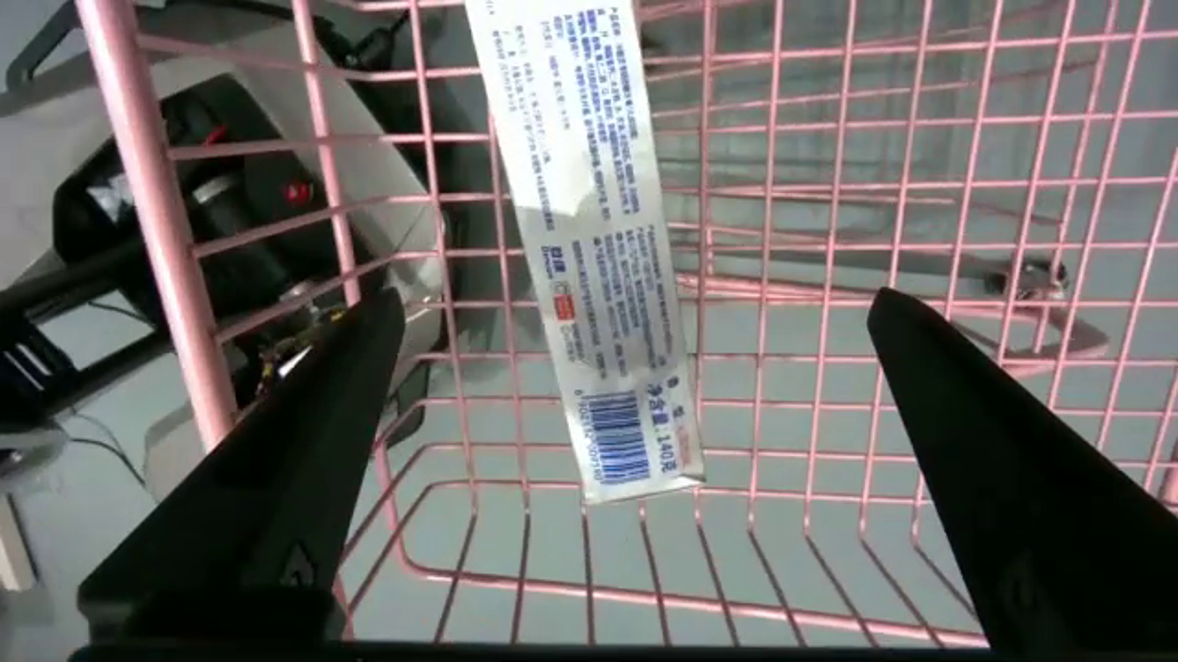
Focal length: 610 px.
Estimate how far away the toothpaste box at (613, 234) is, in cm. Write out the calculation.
Actual size ≈ 3.9 cm
Opposite edges: (527, 255), (665, 223)
Size in pixels = √((665 − 527)² + (255 − 223)²) = 142 px
Distance = focal length × actual size / size in pixels = 610 × 3.9 / 142 = 16.8 cm
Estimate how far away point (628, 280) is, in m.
0.17
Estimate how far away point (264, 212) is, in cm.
65.2
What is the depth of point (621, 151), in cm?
15.9
